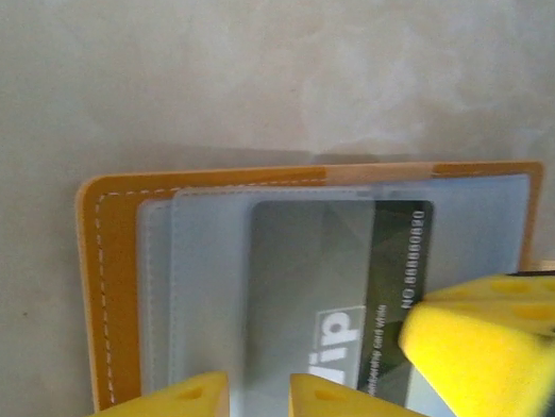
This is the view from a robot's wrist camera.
1. what sideways move puts the gripper in line with the dark credit card seen at (348, 269)? Answer in a sentence.
Laterally, the dark credit card seen at (348, 269) lies away from the gripper tips by 2.3 cm to the right.
2. How much approach distance remains between the fingertips and the dark credit card seen at (348, 269)? Answer in a sentence.
The forward distance from the fingertips along the gripper's pointing direction to the dark credit card seen at (348, 269) is 2.4 cm.
